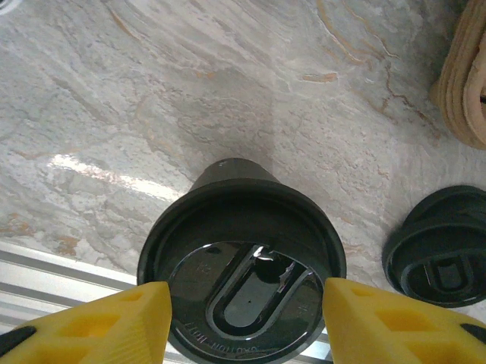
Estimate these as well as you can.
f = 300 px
Q1. In the tool frame, what's the up-or-down component of the offset to the glossy round black lid @ (243,235) from the tool axis (millimeters)?
A1. Up by 11 millimetres

Q2. The glossy round black lid @ (243,235) is how far from the camera (millimeters)?
A2. 104 millimetres

